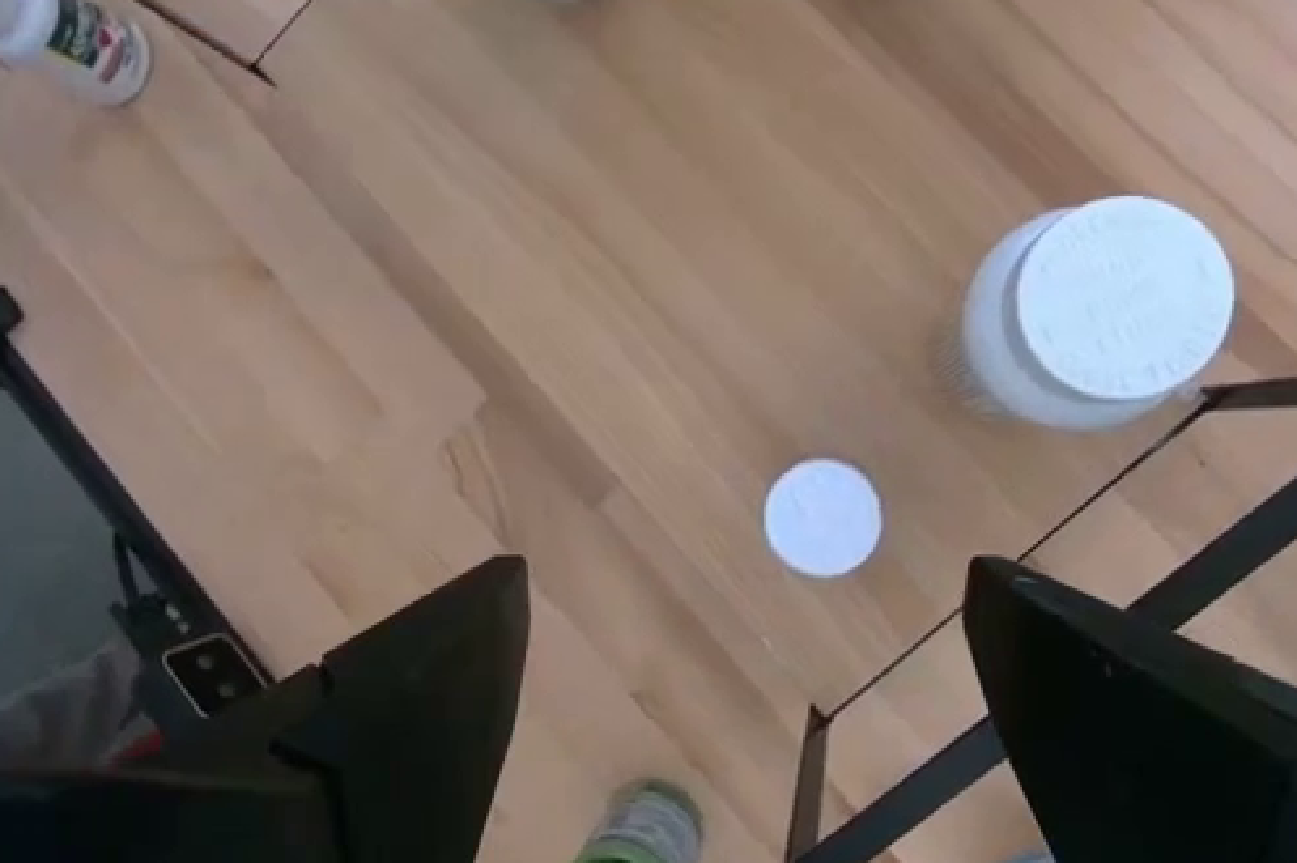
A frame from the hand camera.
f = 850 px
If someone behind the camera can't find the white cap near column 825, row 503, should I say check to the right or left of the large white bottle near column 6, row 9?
right
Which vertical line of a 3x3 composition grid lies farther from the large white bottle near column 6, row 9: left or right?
right
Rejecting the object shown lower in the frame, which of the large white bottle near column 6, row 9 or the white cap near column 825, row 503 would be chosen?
the large white bottle
